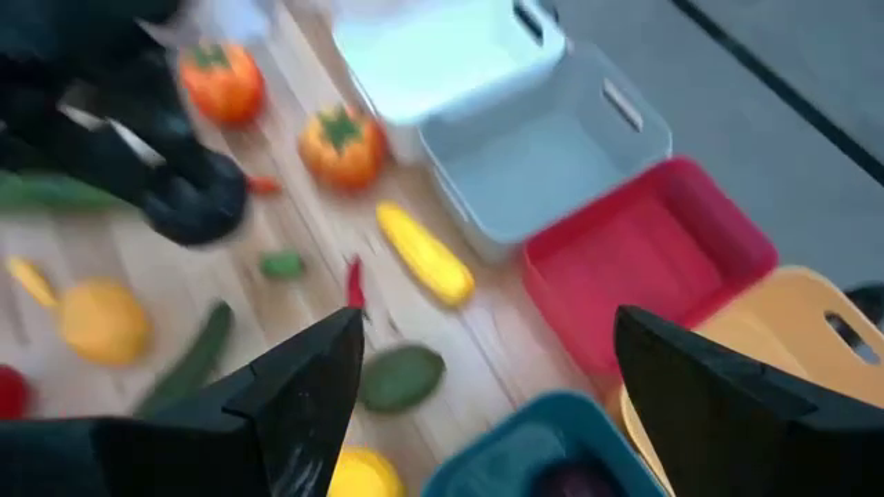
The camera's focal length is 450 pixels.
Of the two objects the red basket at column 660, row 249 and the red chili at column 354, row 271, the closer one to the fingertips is the red chili.
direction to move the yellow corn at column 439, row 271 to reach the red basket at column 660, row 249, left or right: right
